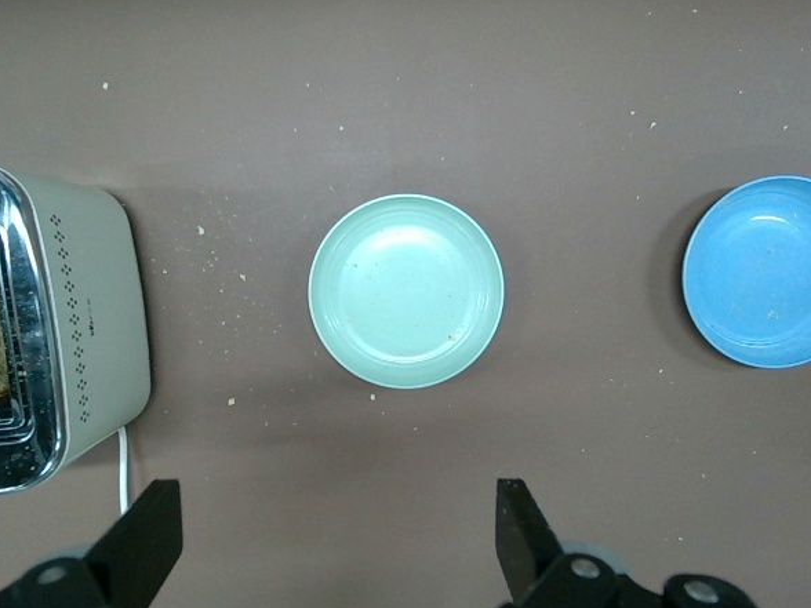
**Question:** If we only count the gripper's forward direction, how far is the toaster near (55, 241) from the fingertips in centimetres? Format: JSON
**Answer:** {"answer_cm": 25.2}

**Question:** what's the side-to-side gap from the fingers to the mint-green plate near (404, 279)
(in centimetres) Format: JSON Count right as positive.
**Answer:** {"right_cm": 4.2}

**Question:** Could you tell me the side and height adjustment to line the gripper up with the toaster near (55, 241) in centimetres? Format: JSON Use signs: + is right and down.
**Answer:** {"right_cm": -23.5, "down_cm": -7.6}

